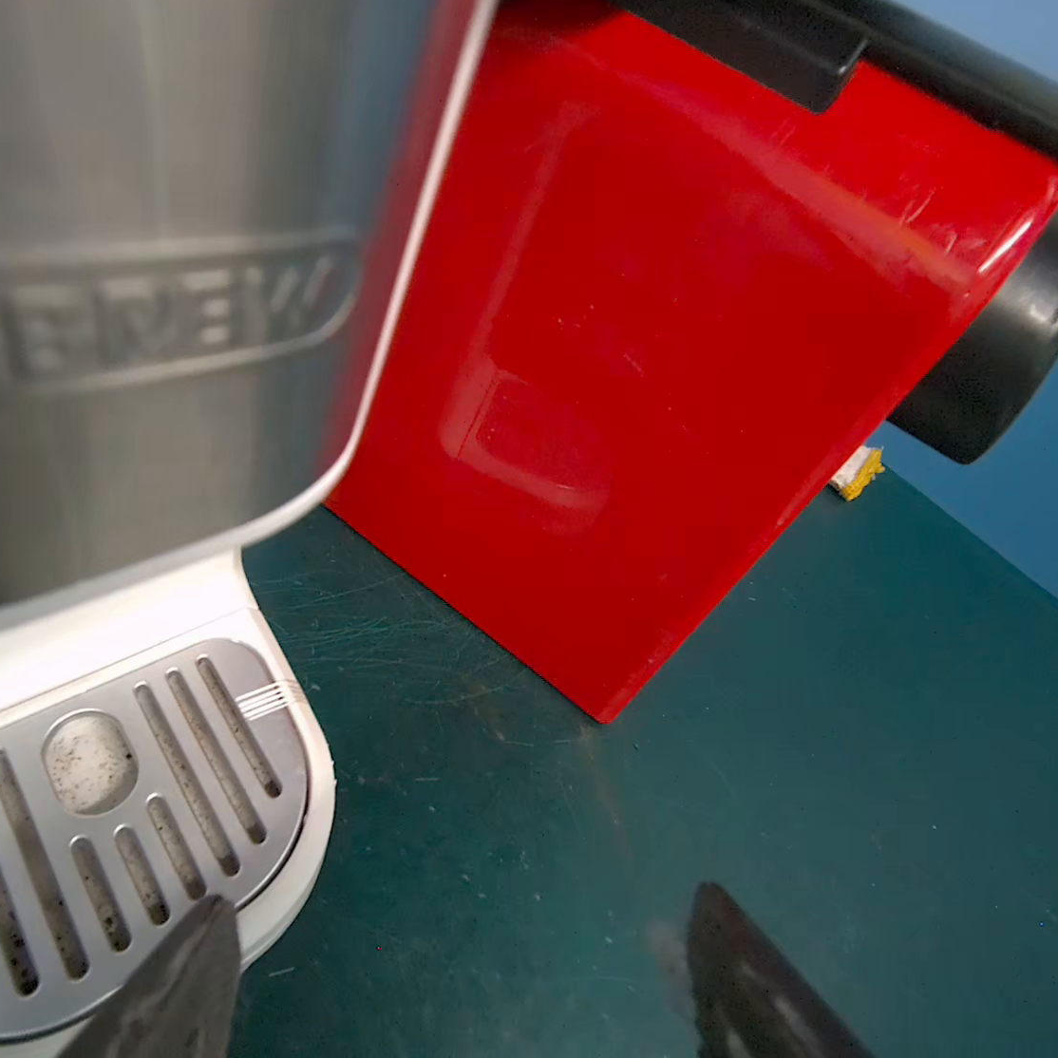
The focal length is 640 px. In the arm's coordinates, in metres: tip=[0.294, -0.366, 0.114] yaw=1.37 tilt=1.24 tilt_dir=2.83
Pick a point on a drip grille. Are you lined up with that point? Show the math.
Drip grille: pixel (75, 836)
Where the gripper would land if lowered straight down: (351, 977)
Error right in the picture ≈ -0.070 m
Error up in the picture ≈ 0.019 m
Picture right, in the arm's axes = (cos(yaw), sin(yaw)) = (cos(1.37), sin(1.37)) = (0.199, 0.980)
Picture up, in the arm's axes = (-sin(yaw), cos(yaw)) = (-0.980, 0.199)
Move = error right × picture right + error up × picture up = -0.070 × (0.199, 0.980) + 0.019 × (-0.980, 0.199) = (-0.033, -0.065) m
Goal = tip + move = (0.294, -0.366) + (-0.033, -0.065) = (0.261, -0.431) m
Length of the move = √((-0.033)² + (-0.065)²) = 0.073 m
Lined up (within 0.02 m)? 0.073 ≥ 0.02, so no
